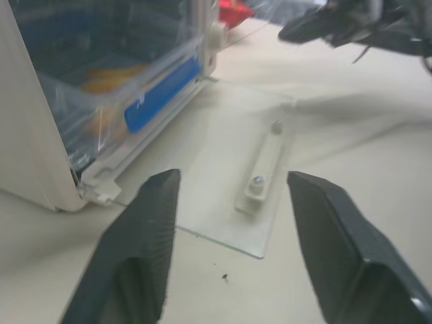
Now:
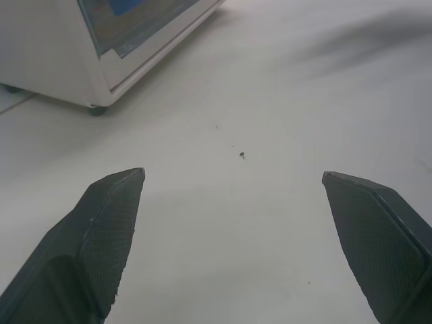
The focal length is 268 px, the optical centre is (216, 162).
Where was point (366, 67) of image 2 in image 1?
[343, 162]
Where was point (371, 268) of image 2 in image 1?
on the gripper
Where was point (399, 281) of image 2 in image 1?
on the gripper
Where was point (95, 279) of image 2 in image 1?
on the gripper
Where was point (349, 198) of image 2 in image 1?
on the gripper
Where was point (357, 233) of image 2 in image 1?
on the gripper
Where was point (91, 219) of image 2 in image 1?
on the gripper
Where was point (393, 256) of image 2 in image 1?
on the gripper
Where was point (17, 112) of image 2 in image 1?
out of view
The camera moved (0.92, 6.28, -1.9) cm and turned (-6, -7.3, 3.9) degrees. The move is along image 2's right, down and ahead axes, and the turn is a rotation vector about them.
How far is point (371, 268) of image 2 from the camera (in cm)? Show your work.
Same point in image 1: it moves with the camera, so can't triangulate
Depth by eye ≈ 7.2 cm
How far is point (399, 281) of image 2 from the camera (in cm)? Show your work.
Same point in image 1: it moves with the camera, so can't triangulate
Depth by eye ≈ 6.2 cm
